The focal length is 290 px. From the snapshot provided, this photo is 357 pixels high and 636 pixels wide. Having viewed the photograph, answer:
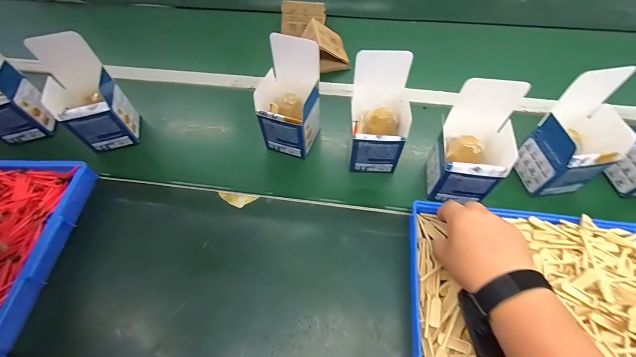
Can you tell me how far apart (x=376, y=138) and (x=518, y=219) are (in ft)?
0.78

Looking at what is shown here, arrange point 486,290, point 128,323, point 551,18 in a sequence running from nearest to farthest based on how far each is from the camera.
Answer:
point 486,290
point 128,323
point 551,18

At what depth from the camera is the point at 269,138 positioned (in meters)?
0.52

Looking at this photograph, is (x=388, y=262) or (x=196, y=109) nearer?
(x=388, y=262)

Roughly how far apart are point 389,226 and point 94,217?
18.24 inches

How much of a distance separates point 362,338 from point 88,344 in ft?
1.19

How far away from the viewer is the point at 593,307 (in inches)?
13.55

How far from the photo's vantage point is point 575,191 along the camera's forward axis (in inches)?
18.94

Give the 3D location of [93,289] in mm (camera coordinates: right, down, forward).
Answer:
(-321, 159, 416)

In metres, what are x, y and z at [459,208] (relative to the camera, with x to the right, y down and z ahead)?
(0.175, 0.037, 0.360)

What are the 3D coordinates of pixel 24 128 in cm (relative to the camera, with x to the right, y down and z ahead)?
(-54.6, -9.3, 54.0)

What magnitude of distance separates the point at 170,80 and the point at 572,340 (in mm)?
742

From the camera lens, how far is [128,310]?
0.41 metres

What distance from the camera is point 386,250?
44.0 cm

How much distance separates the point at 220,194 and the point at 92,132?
24.9 centimetres

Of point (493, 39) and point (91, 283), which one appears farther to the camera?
point (493, 39)

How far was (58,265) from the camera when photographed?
0.42 meters

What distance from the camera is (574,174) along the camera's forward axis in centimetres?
43.2

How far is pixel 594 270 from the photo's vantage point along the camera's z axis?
0.36 meters

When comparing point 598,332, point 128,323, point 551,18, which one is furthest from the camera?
point 551,18

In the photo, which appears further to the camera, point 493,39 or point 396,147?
point 493,39

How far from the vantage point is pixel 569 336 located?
9.68 inches

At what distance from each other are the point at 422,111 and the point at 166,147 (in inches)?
24.06
